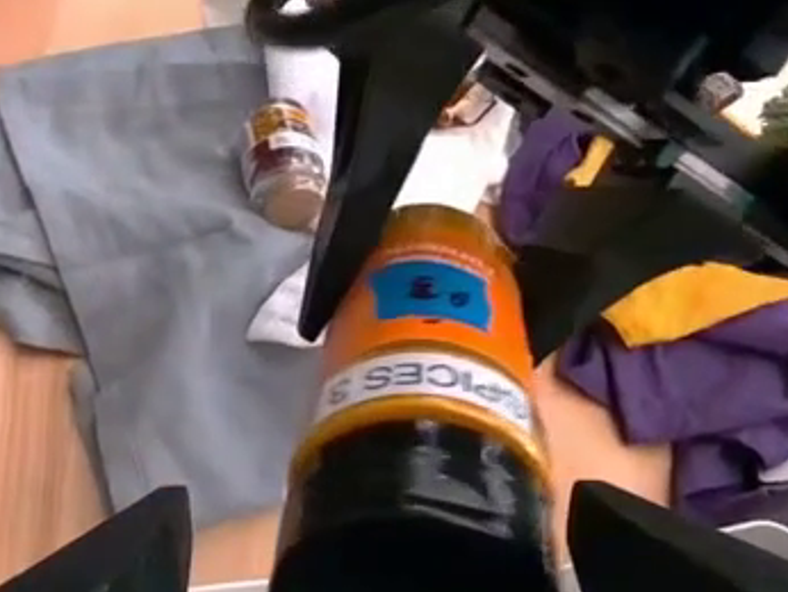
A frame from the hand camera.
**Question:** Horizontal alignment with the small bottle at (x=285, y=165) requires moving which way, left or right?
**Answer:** Left.

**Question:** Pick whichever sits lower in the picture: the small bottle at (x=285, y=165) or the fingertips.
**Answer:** The fingertips.

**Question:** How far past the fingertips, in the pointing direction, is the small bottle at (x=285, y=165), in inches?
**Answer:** About 11.3 inches.

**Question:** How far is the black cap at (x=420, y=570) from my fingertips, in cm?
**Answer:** About 1.0 centimetres.

